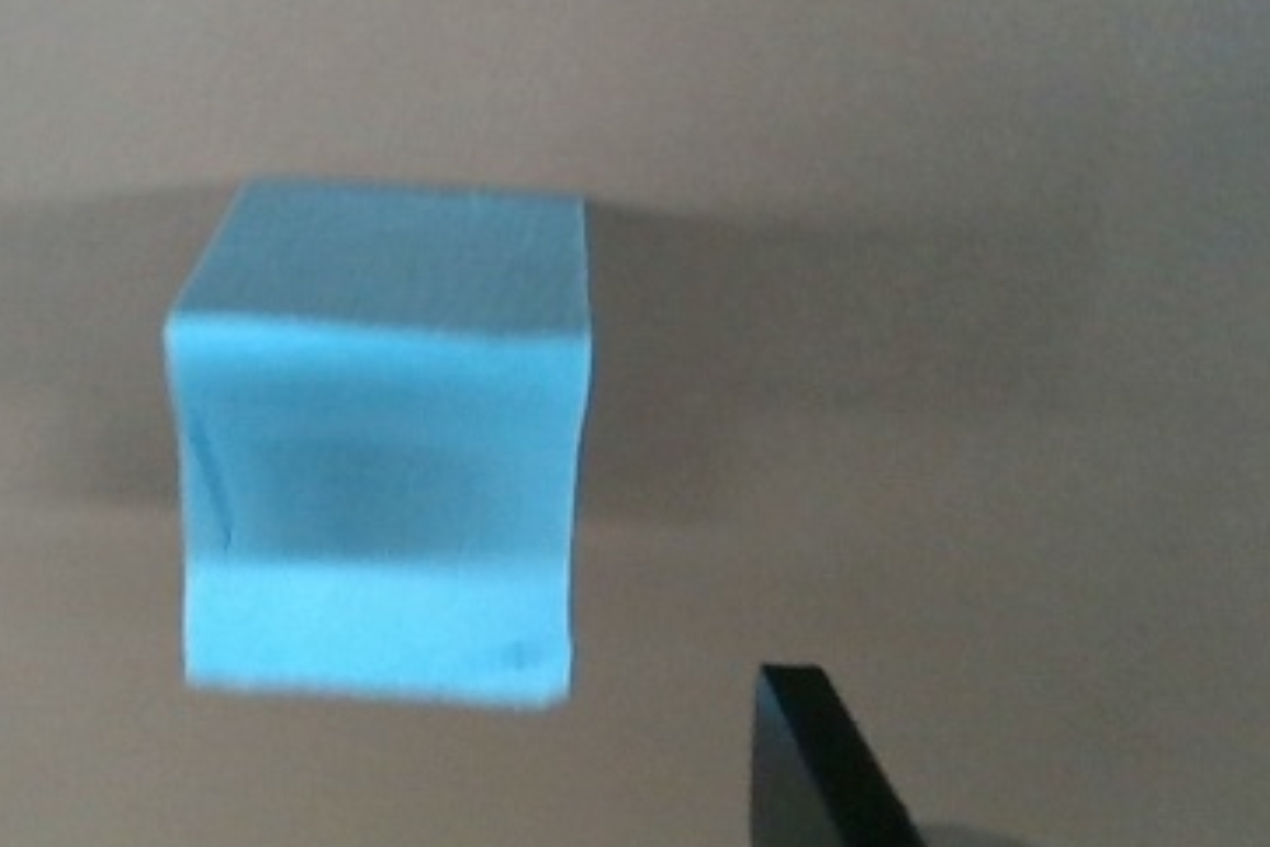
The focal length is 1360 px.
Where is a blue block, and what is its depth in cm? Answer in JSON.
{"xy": [376, 442], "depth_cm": 18.2}
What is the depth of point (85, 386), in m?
0.25
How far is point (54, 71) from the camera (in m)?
0.23
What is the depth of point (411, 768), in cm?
27.9
